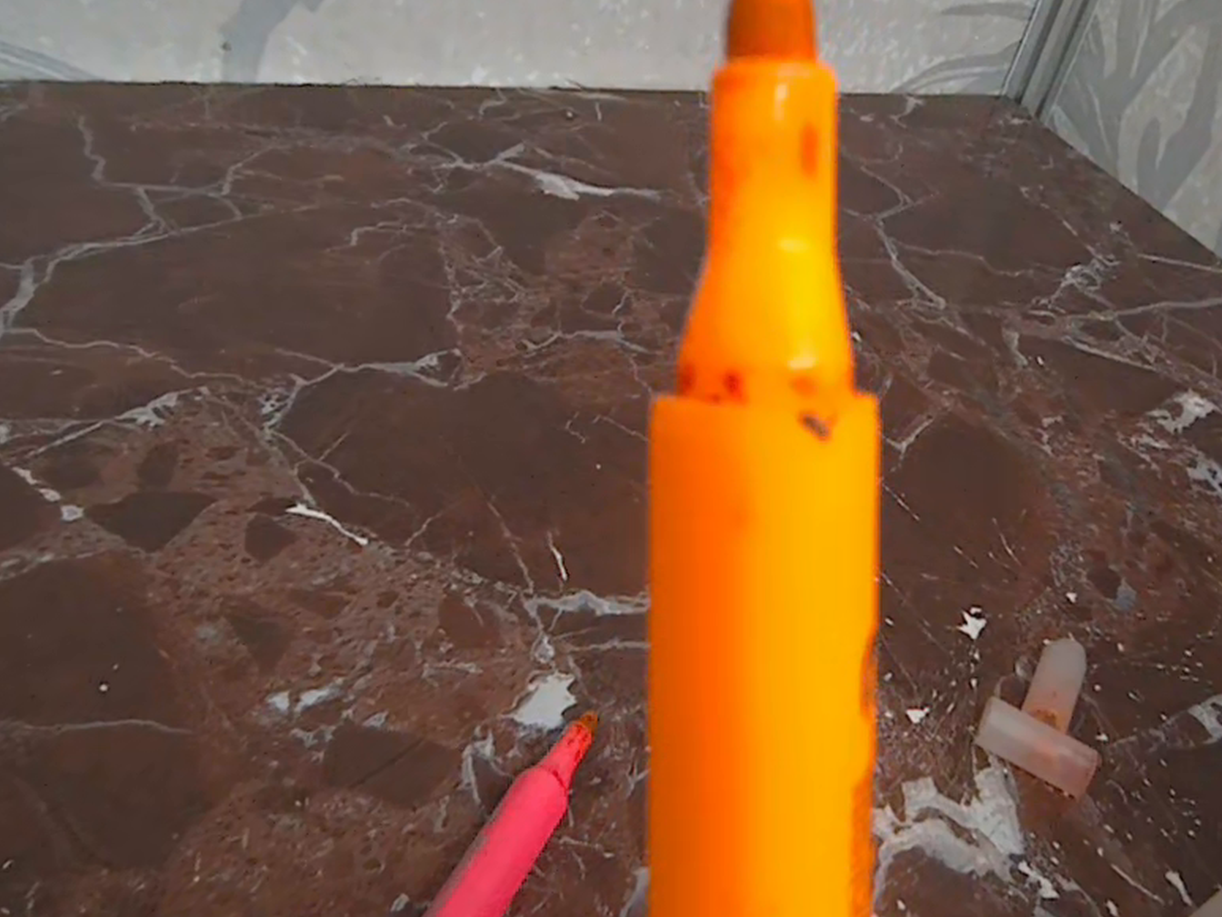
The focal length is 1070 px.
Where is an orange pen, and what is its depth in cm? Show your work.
Location: (762, 427)
Edge pixels: (648, 651), (871, 654)
Size in pixels = √((871 - 648)² + (654 - 651)²) = 223 px
Real size ≈ 1.4 cm
Distance = focal length · real size / size in pixels = 1070 · 1.4 / 223 = 6.7 cm
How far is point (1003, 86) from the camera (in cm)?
90.0
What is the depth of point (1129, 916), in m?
0.31
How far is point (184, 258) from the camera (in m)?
0.41
